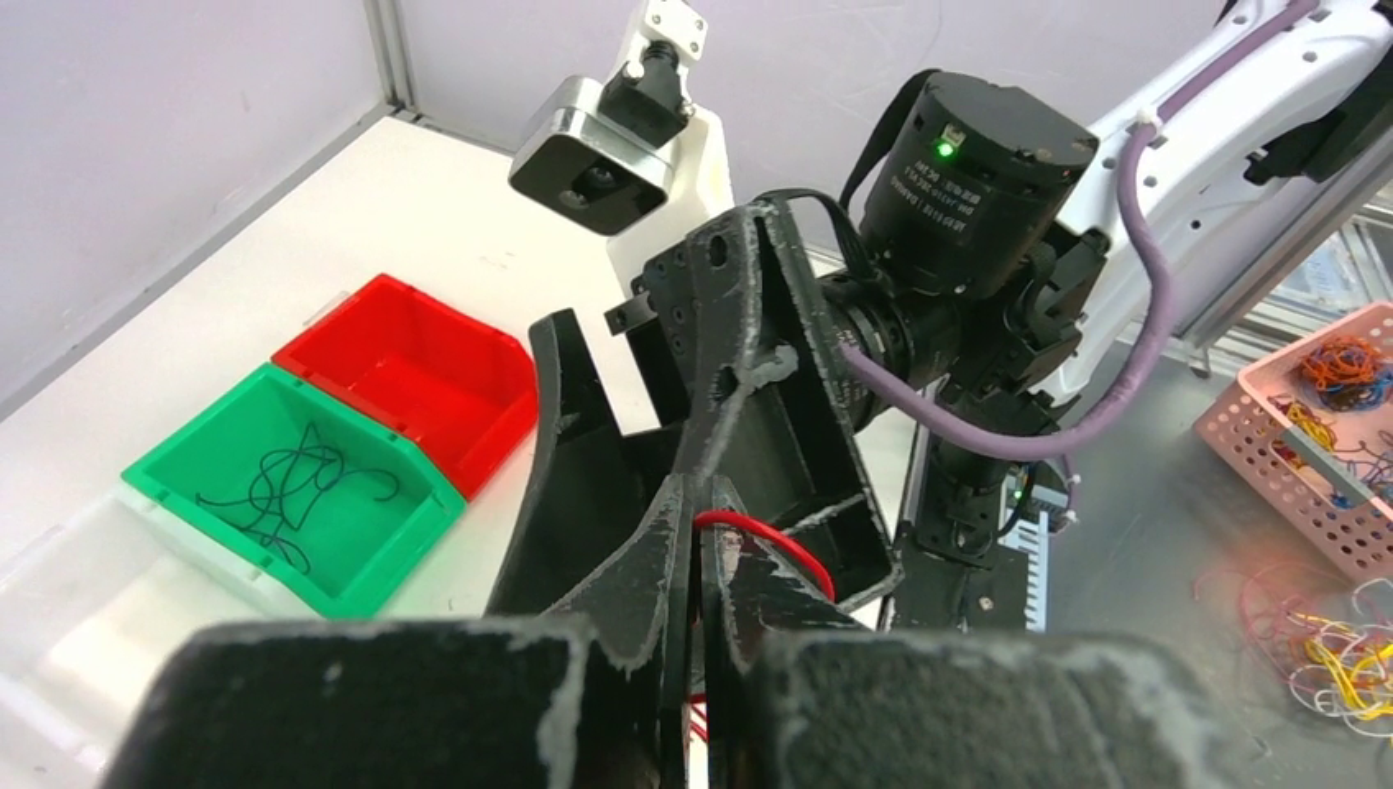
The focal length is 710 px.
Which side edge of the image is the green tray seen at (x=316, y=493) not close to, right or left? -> right
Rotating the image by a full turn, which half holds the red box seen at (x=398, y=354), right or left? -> left
